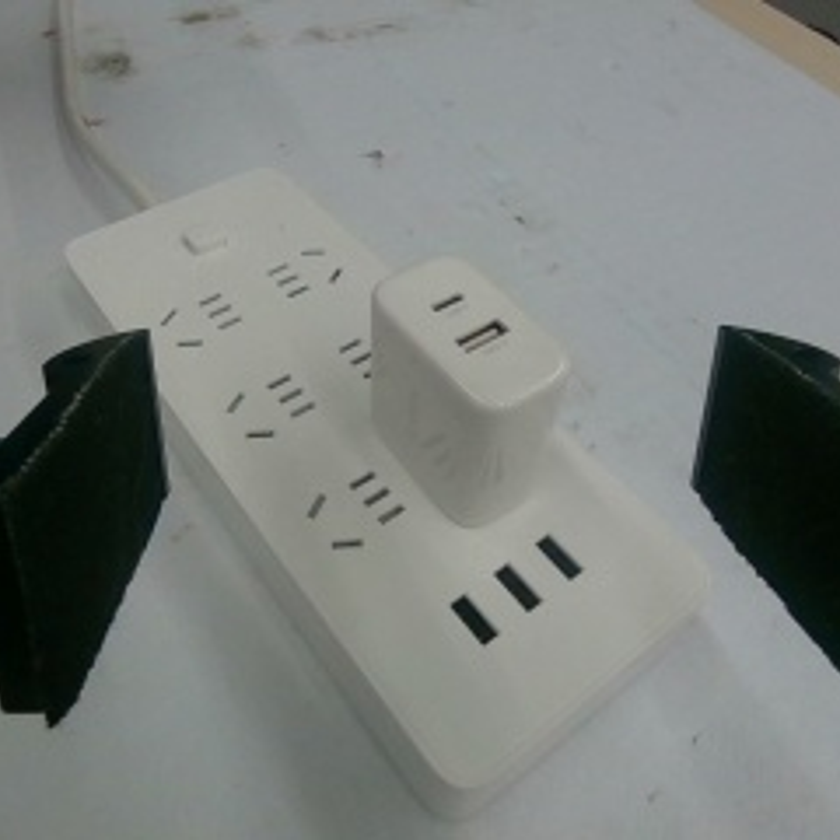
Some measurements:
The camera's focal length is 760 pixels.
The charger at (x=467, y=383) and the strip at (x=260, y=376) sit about 8.3 cm from each other.
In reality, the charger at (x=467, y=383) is 5.5 cm wide.
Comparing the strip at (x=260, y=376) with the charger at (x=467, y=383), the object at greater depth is the strip.
